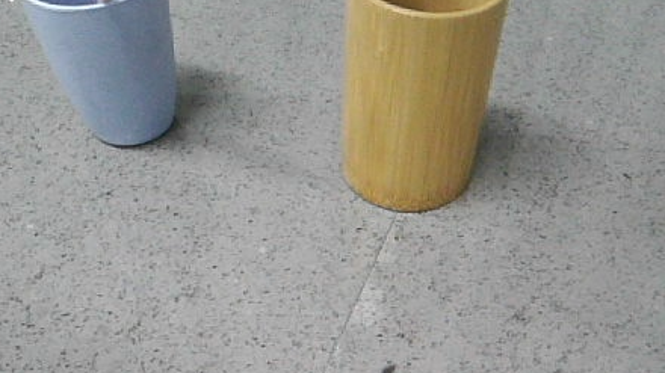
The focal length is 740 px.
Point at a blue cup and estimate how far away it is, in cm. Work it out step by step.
Position in the image: (109, 53)
Edges: (44, 49), (169, 30)
Size in the image = sqrt((169 - 44)^2 + (49 - 30)^2) = 126 px
Real size ≈ 6.8 cm
Depth = focal length * real size / size in the image = 740 * 6.8 / 126 = 39.9 cm
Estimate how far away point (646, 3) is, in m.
0.590
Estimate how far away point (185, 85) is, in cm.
51.2
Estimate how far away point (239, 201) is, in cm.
44.2
